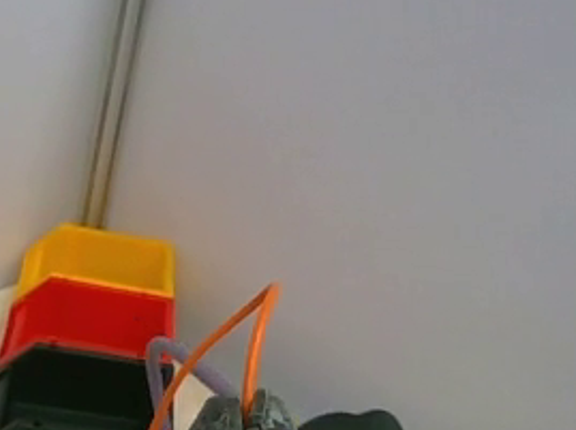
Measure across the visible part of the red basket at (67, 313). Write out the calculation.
True size ≈ 18.2 cm
Edges: (7, 321), (172, 314)
Apparent size = sqrt((172 - 7)^2 + (321 - 314)^2) = 165 px
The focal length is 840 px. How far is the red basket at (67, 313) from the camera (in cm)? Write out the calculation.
Distance from the camera = focal length * true size / apparent size = 840 * 18.2 / 165 = 92.7 cm
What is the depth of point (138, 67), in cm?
99.0
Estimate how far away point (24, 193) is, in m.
0.993
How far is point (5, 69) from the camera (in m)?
0.872
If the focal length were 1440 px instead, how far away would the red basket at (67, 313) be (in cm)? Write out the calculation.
Distance from the camera = focal length * true size / apparent size = 1440 * 18.2 / 165 = 158.8 cm
